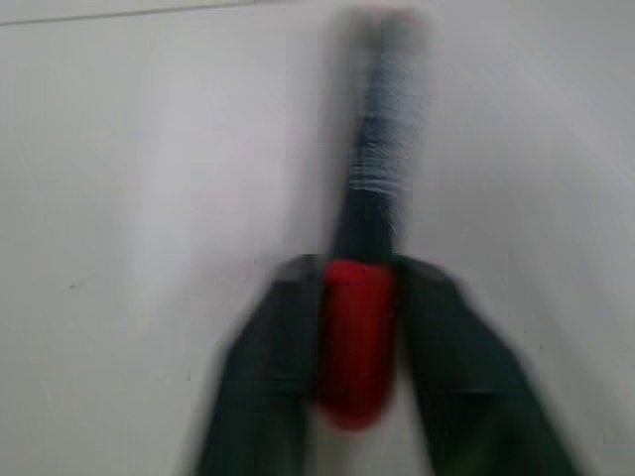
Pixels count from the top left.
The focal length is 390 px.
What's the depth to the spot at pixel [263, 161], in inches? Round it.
5in
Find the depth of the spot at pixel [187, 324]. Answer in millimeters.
95mm
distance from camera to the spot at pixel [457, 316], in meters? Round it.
0.07m
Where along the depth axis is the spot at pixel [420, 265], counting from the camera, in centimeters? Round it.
9cm
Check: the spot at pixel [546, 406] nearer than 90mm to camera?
yes
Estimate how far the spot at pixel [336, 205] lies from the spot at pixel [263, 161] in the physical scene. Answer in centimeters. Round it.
3cm
